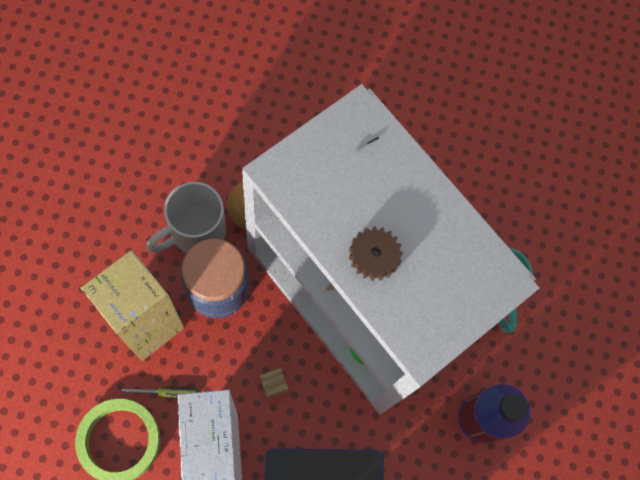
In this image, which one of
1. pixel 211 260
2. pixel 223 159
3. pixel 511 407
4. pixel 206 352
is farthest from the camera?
pixel 223 159

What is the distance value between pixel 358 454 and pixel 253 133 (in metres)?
0.455

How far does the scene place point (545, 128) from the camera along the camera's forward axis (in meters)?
1.210

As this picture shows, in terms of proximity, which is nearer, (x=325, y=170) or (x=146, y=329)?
(x=325, y=170)

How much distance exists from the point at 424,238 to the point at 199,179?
0.419 metres

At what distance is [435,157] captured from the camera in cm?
118.6

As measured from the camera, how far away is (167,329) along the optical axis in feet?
3.401

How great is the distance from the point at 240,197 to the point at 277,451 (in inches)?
12.70

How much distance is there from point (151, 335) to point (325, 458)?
0.264 metres

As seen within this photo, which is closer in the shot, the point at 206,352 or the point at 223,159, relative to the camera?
the point at 206,352

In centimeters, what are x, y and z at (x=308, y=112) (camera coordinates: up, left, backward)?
(17.9, 1.6, -119.4)

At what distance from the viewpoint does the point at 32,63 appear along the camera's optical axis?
3.901 ft

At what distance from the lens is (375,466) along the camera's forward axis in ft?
3.453

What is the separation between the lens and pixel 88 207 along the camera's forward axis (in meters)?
1.134

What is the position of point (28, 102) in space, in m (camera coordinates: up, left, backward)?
(0.190, 0.403, -1.172)

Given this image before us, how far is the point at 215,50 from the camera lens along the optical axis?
3.978 ft

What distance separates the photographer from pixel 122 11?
4.007 ft

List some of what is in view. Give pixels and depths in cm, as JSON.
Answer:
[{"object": "mug", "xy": [190, 217], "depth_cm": 113.4}]
